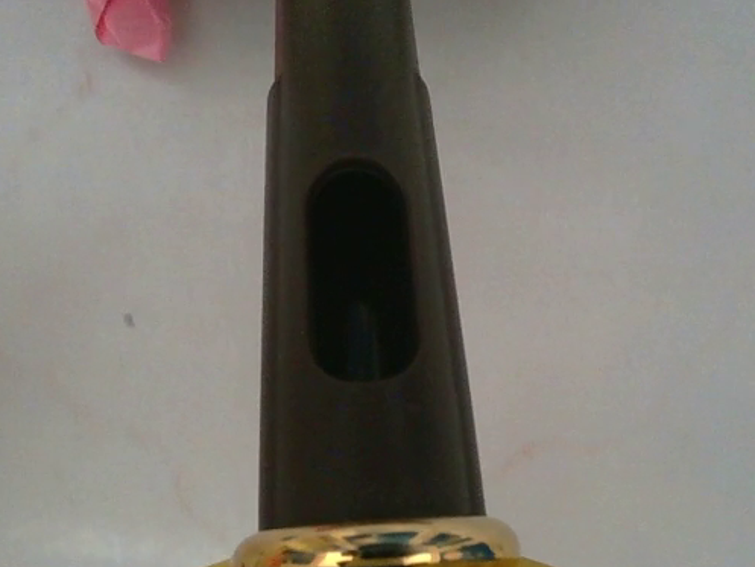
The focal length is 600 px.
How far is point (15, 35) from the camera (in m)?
0.155
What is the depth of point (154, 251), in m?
0.167
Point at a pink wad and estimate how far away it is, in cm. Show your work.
Position in the image: (132, 26)
Edges: (94, 28), (170, 28)
Size in the image = 170 - 94 = 76 px
Physical size ≈ 1.9 cm
Distance = focal length · physical size / size in the image = 600 · 1.9 / 76 = 15.0 cm
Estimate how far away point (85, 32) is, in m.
0.156
